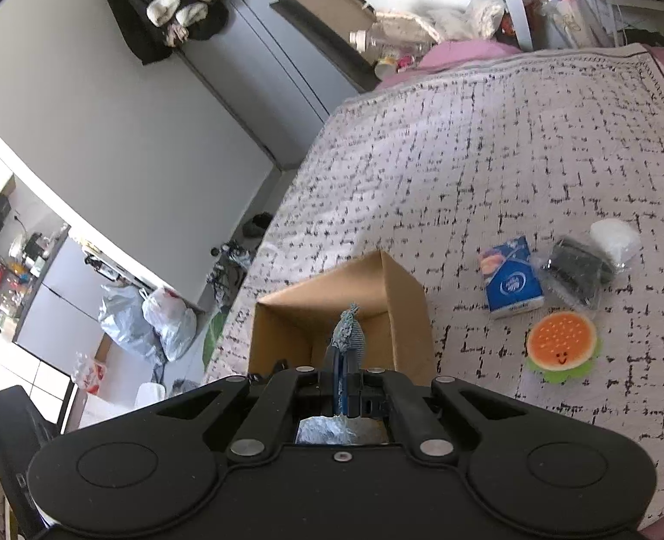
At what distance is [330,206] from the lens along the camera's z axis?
0.502 metres

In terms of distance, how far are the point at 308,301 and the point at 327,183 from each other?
29.0 cm

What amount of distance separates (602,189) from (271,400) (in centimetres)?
36.3

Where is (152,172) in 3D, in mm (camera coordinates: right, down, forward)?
(-770, -420, 1187)

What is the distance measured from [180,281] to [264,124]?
88.1 cm

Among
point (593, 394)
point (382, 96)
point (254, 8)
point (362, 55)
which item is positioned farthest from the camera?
point (254, 8)

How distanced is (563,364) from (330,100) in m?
1.372

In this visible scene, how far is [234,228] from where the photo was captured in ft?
5.050

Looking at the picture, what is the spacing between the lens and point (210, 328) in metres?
1.301

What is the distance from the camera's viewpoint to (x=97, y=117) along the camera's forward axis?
933 mm

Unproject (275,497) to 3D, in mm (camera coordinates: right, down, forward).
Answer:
(-10, 37, 43)

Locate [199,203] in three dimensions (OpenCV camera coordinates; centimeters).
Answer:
(-61.4, -31.0, 138.0)

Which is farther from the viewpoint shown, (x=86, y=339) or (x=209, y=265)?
(x=86, y=339)

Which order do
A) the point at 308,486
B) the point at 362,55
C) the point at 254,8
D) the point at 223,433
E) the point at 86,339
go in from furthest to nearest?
the point at 86,339, the point at 254,8, the point at 362,55, the point at 223,433, the point at 308,486

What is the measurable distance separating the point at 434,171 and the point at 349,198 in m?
0.137

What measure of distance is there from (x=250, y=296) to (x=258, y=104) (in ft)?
4.213

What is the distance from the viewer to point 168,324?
1262 mm

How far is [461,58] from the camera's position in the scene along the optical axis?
56.6cm

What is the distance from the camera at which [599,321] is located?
0.194 meters

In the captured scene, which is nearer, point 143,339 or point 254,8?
point 254,8

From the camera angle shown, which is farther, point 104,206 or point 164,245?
point 164,245

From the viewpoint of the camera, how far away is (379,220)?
0.417 metres

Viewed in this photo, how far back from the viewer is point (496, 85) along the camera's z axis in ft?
1.460
